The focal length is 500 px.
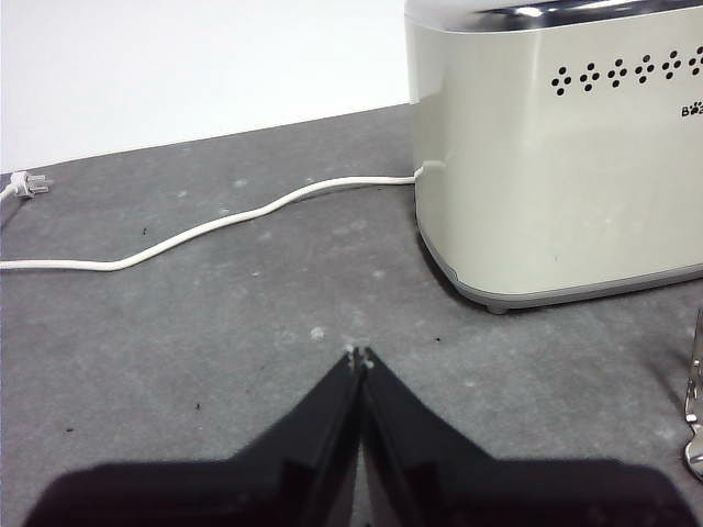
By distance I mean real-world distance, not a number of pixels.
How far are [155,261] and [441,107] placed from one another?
29.2 cm

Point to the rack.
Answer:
(694, 411)

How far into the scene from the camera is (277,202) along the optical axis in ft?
1.648

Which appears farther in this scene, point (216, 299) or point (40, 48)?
point (40, 48)

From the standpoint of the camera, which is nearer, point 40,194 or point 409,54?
point 409,54

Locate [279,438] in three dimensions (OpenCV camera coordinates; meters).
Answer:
(-0.014, 0.030, 0.086)

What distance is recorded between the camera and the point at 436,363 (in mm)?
293

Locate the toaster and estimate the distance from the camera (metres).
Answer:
(561, 155), 0.248 metres

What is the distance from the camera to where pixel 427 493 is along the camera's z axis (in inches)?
2.43

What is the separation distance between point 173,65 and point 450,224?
1.811 ft

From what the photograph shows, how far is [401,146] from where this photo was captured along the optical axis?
24.00 inches

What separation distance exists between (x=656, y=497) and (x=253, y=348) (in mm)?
293

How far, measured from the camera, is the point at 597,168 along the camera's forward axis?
0.830 ft

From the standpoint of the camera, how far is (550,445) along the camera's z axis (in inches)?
9.43

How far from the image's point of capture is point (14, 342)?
36.6cm

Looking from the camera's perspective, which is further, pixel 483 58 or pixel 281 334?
pixel 281 334

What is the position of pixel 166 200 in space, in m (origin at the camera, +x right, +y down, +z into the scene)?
(-0.214, -0.071, 0.555)

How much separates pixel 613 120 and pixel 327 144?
447mm

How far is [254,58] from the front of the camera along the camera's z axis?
0.703 m
